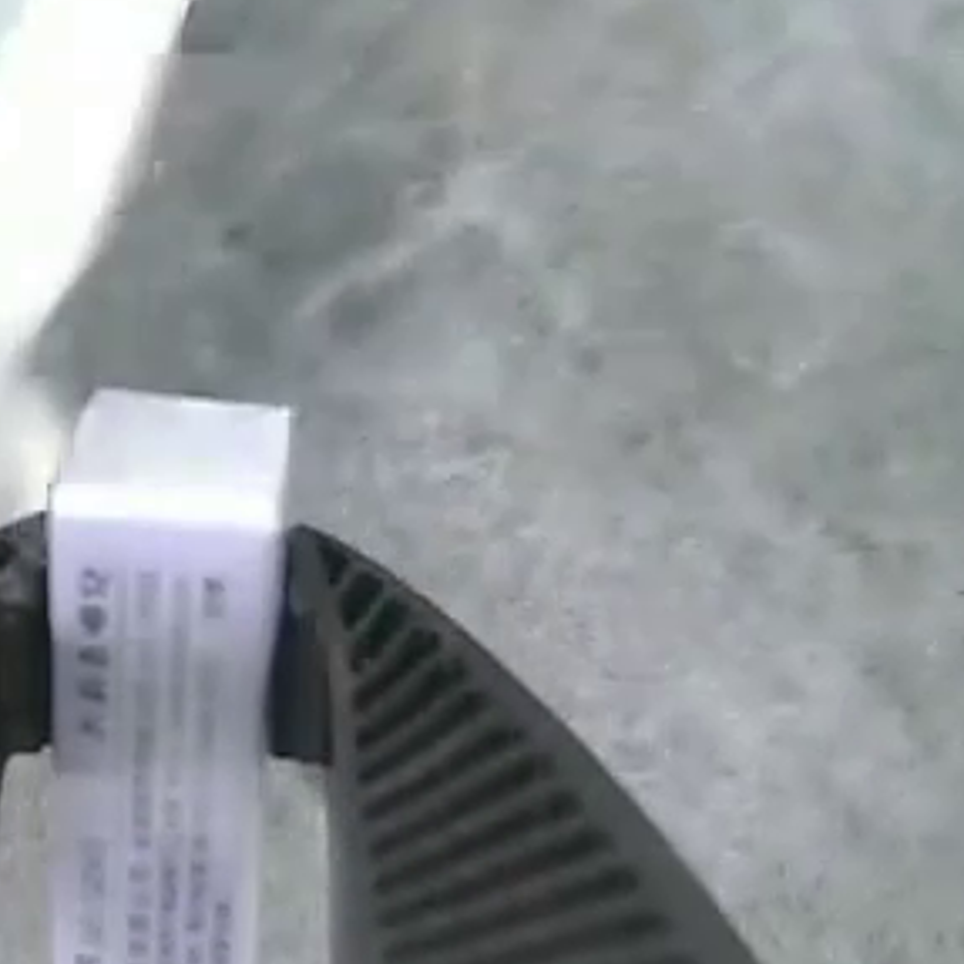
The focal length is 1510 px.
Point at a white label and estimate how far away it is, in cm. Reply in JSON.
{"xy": [162, 690], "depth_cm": 12.3}
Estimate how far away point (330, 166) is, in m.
0.278
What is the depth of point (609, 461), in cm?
28.1
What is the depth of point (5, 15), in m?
0.275
